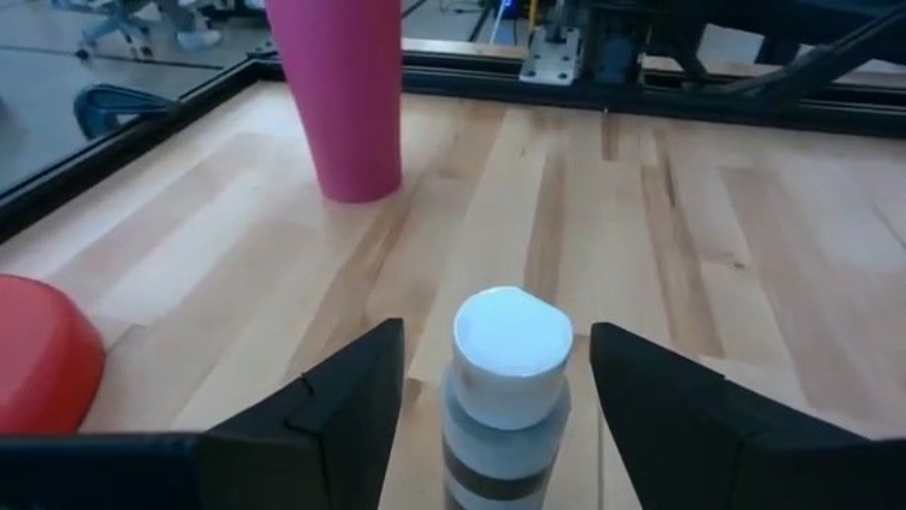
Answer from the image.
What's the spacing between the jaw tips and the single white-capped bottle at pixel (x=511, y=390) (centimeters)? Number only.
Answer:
1.6
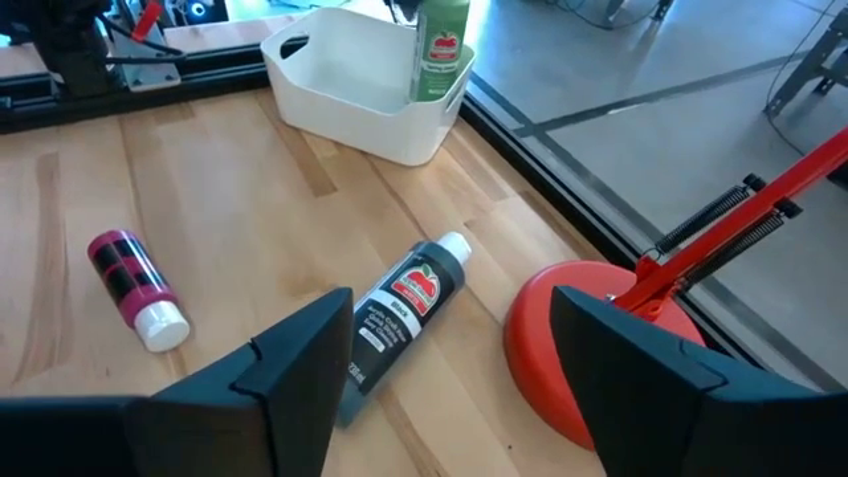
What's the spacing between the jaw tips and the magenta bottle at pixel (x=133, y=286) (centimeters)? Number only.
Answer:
27.0
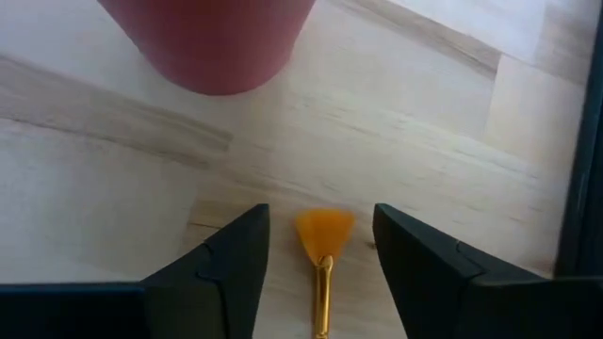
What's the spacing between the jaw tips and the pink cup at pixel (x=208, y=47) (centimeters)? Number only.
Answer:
6.8
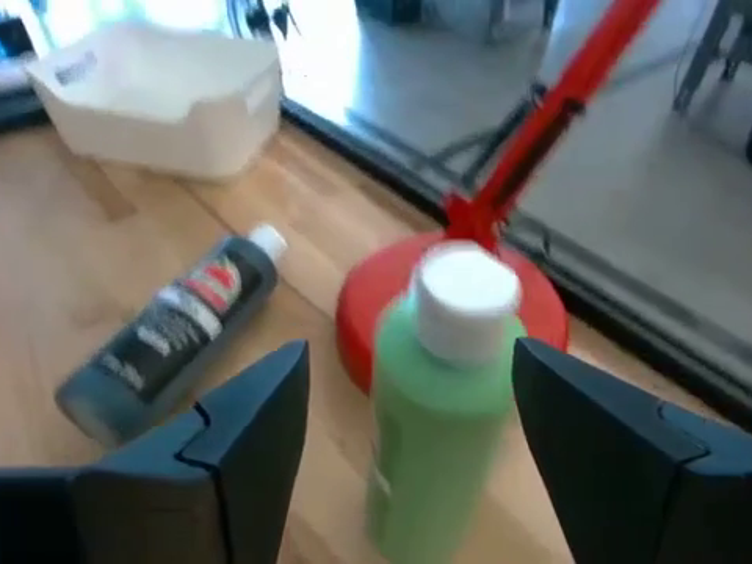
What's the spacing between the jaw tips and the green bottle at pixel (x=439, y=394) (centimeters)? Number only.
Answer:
3.8
